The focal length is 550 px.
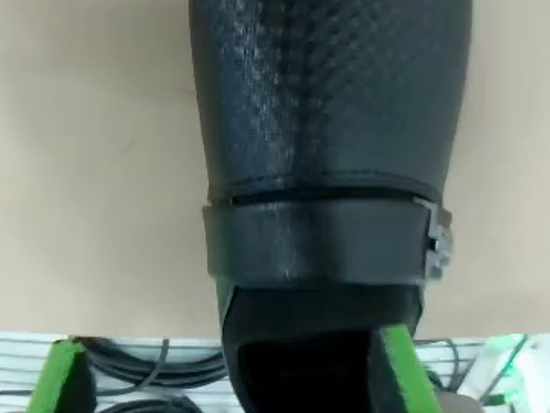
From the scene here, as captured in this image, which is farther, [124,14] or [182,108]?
[182,108]

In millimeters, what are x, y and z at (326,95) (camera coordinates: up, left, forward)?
(27, -13, 135)

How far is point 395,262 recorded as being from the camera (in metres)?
0.142

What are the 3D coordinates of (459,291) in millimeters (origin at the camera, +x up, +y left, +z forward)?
(-45, -99, 284)

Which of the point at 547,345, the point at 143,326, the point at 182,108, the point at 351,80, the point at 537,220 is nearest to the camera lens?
the point at 351,80

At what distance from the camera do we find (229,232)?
0.146m

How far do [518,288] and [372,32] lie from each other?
0.686 feet

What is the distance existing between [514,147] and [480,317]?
0.390 feet

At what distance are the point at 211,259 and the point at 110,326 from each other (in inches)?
6.35

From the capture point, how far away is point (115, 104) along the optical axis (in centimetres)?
20.2

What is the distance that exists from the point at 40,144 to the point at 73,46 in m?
0.048

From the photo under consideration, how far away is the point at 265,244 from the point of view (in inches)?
5.50

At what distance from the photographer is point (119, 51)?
0.188 meters

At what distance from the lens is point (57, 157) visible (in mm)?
216

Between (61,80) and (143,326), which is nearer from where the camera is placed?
(61,80)

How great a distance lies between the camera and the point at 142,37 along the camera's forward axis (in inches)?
7.27

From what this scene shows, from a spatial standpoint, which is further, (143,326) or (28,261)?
(143,326)

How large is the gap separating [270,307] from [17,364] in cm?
52.7

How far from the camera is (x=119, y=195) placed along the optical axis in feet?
0.759

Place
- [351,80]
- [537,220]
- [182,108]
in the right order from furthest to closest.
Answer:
[537,220] > [182,108] > [351,80]

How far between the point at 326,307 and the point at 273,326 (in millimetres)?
16

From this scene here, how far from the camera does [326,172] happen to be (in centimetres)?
13.7

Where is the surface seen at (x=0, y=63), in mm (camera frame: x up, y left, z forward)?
(55, 102, 186)
